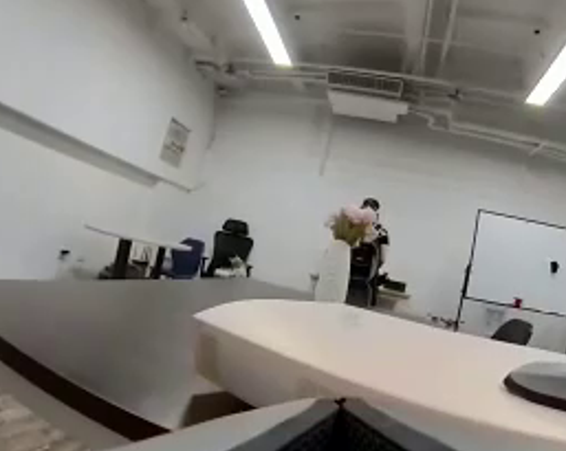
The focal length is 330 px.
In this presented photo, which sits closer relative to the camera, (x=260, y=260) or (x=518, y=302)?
(x=518, y=302)

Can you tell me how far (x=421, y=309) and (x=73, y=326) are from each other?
155.82 inches

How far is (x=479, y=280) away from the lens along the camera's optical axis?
2.88 meters

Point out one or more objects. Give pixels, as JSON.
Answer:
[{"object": "folder", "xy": [382, 348]}]

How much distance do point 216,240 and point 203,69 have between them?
2.28 m

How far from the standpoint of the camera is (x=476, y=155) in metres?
3.80

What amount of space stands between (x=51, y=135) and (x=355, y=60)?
136.61 inches

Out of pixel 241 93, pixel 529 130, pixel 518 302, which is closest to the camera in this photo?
pixel 518 302

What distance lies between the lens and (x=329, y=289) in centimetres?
79.6

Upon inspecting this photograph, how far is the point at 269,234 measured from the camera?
4.34m

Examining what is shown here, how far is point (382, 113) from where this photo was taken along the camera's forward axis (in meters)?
3.86

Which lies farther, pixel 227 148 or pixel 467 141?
pixel 227 148

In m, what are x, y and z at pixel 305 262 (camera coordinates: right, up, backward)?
(0.271, -0.473, -4.164)

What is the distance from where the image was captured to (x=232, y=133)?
473.0 centimetres

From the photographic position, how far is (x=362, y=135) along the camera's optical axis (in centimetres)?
424.9

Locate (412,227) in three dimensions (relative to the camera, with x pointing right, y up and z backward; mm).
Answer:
(1592, -26, -3888)

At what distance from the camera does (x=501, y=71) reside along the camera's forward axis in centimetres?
329.9

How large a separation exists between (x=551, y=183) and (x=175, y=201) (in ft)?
16.49
